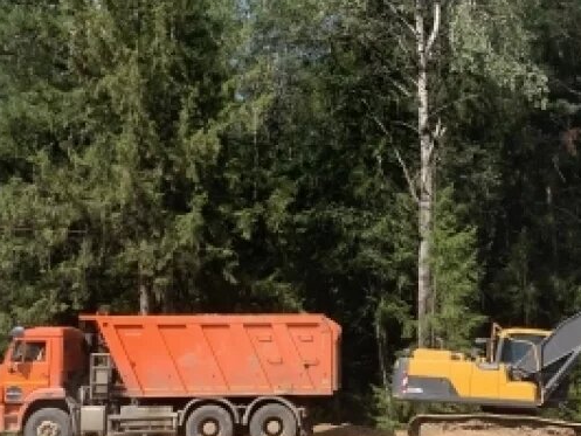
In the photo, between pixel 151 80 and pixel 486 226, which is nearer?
pixel 151 80

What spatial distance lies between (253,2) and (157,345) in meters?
15.7

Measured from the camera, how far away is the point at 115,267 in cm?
2674

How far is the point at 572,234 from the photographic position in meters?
34.1

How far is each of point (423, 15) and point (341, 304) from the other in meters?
8.77

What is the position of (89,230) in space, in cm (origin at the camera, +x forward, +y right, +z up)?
(2713, -487, -32)

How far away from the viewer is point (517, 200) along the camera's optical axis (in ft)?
114

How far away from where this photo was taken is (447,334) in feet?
90.2

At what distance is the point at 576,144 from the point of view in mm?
34488

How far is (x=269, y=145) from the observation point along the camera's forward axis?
30.7 meters

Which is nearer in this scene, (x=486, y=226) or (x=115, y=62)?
(x=115, y=62)

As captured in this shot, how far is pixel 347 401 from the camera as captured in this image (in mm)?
31187

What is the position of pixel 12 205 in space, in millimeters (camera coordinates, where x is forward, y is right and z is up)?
(27144, -6690, 310)

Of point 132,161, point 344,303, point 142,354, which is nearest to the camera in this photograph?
point 142,354

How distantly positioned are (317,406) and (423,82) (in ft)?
29.9

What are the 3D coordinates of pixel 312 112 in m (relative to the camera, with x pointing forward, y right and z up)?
(31.30, 0.66, 3.04)

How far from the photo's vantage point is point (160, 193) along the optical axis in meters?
27.0

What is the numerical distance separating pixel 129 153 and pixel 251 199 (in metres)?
3.88

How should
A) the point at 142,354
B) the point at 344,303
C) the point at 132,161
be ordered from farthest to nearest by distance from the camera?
the point at 344,303
the point at 132,161
the point at 142,354

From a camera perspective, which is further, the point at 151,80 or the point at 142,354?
the point at 151,80

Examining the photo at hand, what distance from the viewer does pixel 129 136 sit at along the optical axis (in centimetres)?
2686

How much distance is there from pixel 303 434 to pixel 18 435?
249 inches

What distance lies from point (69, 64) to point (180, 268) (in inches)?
258
